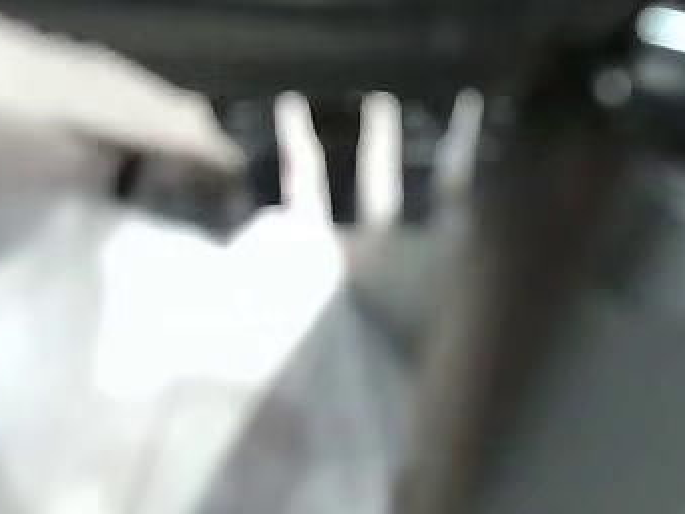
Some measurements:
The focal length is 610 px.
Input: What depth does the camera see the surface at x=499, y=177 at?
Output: The camera is 64 millimetres from the surface at x=499, y=177.
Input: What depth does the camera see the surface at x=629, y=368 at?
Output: The camera is 52 millimetres from the surface at x=629, y=368.
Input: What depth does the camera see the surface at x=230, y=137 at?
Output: The camera is 153 millimetres from the surface at x=230, y=137.
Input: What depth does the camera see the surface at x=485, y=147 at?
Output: The camera is 67 millimetres from the surface at x=485, y=147.
